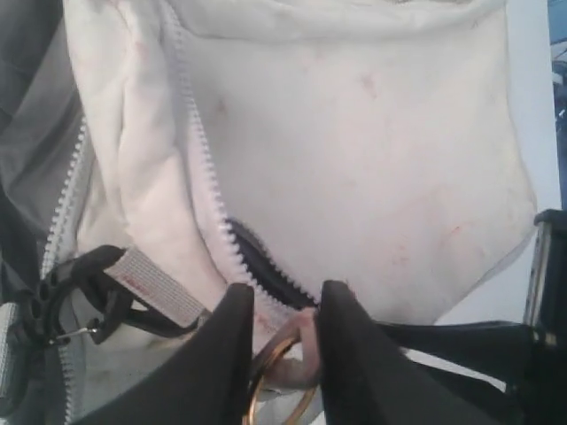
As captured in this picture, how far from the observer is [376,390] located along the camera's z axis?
60mm

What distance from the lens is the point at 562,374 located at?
222mm

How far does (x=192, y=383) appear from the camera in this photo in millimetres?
62

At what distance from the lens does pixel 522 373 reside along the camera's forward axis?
234 mm

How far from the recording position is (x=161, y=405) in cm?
5.7

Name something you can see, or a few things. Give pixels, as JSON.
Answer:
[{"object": "black clip", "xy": [60, 299]}, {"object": "zipper", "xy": [258, 257]}, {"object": "gold ring", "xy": [282, 359]}]
